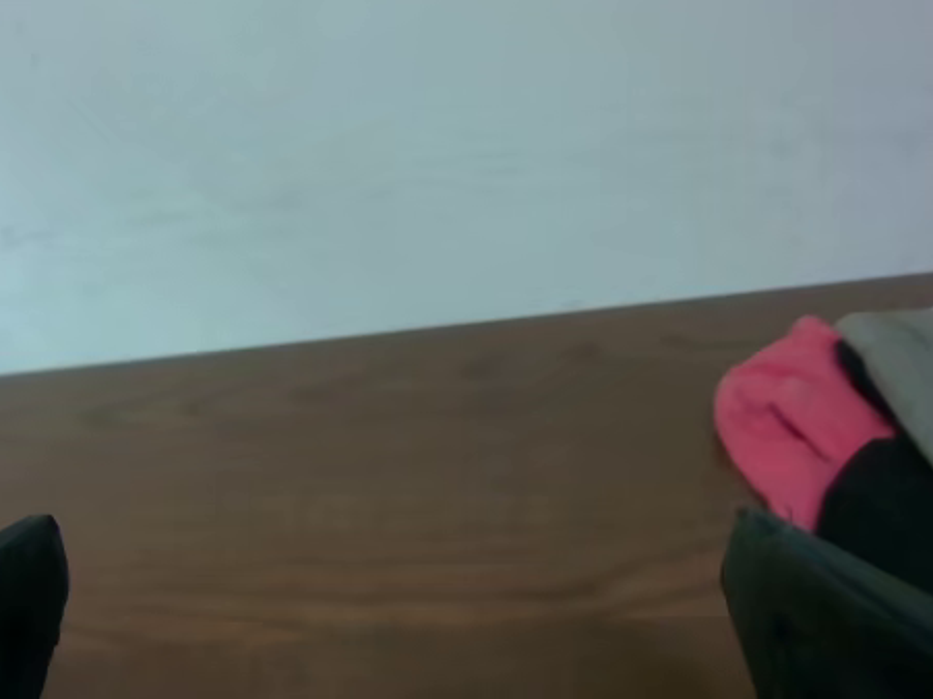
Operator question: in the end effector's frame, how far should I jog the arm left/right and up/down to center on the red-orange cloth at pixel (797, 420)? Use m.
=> Right: 0.251m; down: 0.155m
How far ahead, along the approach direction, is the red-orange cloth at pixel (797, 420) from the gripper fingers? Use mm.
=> 281mm
